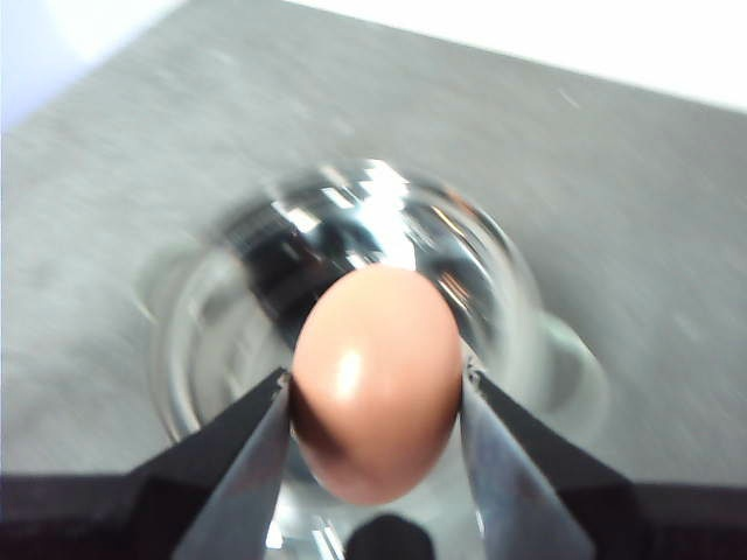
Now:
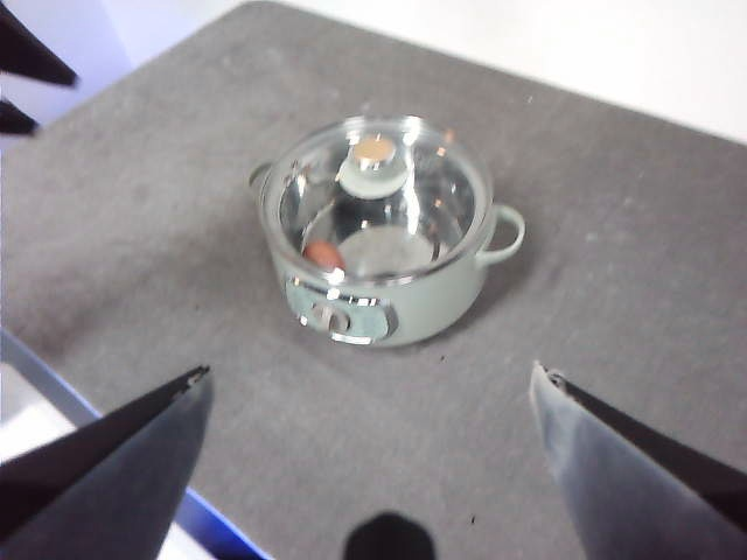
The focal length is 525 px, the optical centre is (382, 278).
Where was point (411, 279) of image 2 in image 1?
hidden
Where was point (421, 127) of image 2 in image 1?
[411, 190]
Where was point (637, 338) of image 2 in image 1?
out of view
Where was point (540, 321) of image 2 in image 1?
hidden
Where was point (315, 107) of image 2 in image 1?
[277, 132]
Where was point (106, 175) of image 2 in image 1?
[3, 250]
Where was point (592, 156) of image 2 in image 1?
[671, 185]
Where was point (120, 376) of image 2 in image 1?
out of view
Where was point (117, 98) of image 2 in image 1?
[29, 136]
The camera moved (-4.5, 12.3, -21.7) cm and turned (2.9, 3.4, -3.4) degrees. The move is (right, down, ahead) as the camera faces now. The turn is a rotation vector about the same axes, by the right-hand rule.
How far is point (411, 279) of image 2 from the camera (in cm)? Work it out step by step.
Match in image 1: hidden, so can't triangulate
Depth: about 47.4 cm
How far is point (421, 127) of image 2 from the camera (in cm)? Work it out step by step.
Match in image 1: (411, 190)
Lens distortion: small
With the camera's turn undone = (411, 190) rotated by (-2.9, -3.4, 3.4) degrees = (384, 218)
Parallax in y = 218 - 127 = 91 px
Pixels from centre = 218 - 278 = -60 px
Depth = (focal length * move down - pixels from centre * move ahead) / parallax = (525 * 12.3 - (-60) * (-21.7)) / 91 = (6457.5 - 1302) / 91 = 5155.5 / 91 = 56.7 cm
